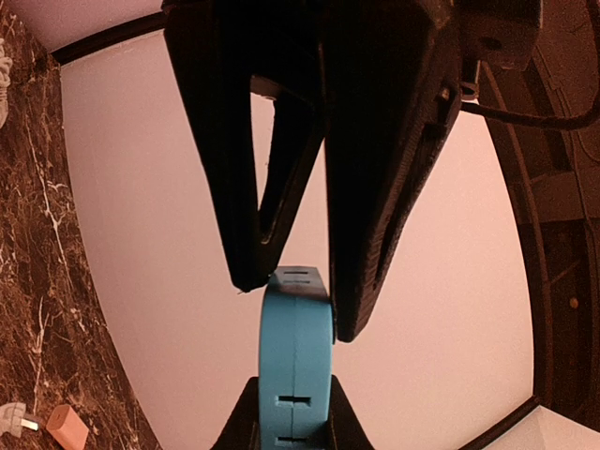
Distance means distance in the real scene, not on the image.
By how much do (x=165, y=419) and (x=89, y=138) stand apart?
57.6cm

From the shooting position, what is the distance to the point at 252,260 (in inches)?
3.19

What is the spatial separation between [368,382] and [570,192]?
79.60 inches

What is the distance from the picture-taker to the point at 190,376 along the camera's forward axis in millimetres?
544

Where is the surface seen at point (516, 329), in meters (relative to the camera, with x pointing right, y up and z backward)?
(0.582, -0.268, -0.662)

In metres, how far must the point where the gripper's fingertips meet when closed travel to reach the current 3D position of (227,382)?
0.537

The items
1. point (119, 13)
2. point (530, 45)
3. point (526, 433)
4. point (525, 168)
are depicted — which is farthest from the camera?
point (525, 168)

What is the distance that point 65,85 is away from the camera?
524 mm

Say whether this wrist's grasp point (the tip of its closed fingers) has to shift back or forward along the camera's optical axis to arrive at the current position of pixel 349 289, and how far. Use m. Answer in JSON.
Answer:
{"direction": "back", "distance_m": 0.023}

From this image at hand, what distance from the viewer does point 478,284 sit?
646 millimetres

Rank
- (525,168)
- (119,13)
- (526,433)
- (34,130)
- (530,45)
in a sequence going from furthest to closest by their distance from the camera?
(525,168), (526,433), (119,13), (34,130), (530,45)

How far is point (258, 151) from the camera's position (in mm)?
593

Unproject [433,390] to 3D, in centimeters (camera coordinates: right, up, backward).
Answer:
(32.9, -37.9, -62.5)

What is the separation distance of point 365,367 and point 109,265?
1.770 feet

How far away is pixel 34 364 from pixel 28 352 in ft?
0.050

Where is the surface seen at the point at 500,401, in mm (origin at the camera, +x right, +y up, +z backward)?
(568, -477, -655)

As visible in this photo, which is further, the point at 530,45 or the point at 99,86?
the point at 99,86

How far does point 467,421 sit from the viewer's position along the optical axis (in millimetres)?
640

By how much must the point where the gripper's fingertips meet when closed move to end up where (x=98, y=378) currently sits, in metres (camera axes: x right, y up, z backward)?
(-0.293, -0.180, -0.298)

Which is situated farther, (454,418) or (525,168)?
(525,168)

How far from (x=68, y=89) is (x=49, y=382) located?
0.568 m

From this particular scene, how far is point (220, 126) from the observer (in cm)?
6.6

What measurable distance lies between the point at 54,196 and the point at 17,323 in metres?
0.240

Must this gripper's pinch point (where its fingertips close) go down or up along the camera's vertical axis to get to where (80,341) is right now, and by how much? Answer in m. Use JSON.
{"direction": "down", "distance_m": 0.118}

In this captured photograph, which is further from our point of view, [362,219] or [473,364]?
[473,364]

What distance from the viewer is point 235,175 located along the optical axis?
0.071 meters

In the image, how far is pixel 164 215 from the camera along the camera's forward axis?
0.553 meters
